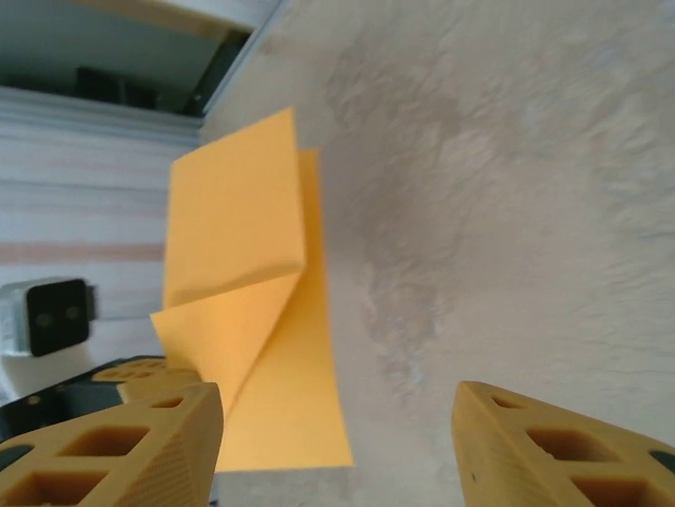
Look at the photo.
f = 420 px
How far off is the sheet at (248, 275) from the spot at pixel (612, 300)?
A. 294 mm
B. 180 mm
B. 180 mm
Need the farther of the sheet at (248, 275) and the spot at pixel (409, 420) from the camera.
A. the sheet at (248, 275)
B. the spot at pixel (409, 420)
B. the spot at pixel (409, 420)
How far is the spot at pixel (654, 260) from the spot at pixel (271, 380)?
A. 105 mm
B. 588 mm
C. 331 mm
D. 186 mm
D. 186 mm
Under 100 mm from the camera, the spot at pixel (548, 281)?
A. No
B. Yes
A. No
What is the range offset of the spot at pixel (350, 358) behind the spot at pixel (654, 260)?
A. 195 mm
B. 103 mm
A. 195 mm
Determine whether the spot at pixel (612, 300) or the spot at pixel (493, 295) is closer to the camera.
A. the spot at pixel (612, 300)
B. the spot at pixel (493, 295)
A. the spot at pixel (612, 300)
